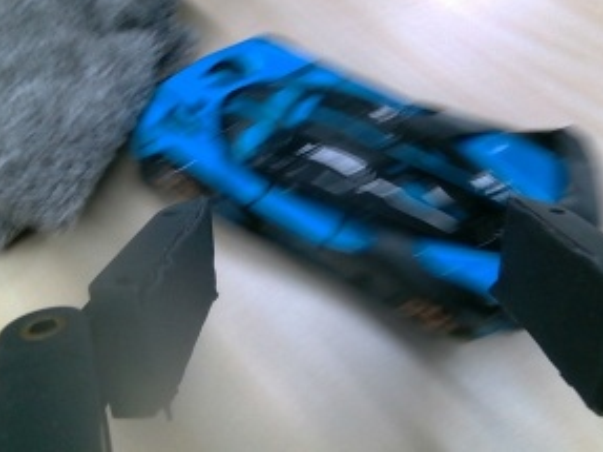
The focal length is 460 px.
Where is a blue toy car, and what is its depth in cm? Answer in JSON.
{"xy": [372, 179], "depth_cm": 13.5}
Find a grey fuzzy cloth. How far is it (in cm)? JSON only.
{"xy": [5, 116], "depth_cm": 14.5}
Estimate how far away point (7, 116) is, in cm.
14.5
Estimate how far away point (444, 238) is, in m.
0.127
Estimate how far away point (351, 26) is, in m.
0.209
